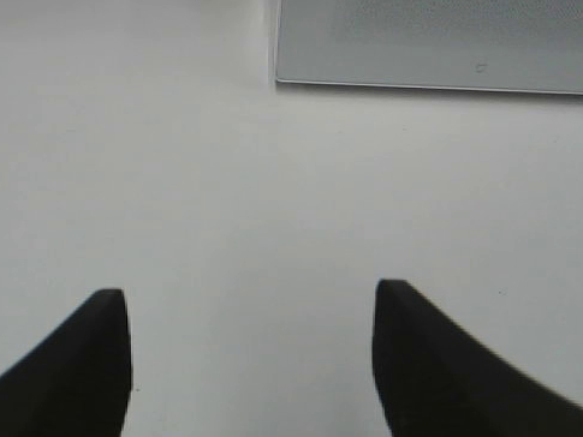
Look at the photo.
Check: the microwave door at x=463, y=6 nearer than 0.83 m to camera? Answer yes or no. yes
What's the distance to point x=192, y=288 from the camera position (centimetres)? 40.6 cm
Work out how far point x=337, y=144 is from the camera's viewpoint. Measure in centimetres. 50.1 cm
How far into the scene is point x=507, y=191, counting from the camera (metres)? 0.483 m
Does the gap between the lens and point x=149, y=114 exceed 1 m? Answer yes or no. no
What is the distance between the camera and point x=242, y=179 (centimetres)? 47.0 cm
